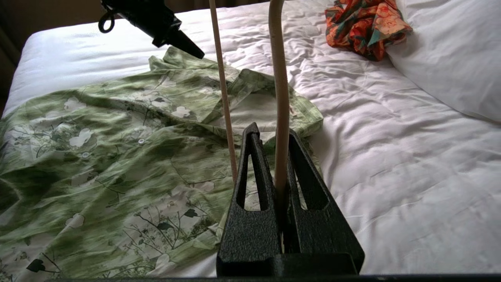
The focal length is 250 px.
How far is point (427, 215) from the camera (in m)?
0.427
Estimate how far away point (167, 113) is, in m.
0.554
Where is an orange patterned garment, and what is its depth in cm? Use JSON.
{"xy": [368, 26], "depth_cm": 73.9}
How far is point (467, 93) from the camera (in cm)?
59.1
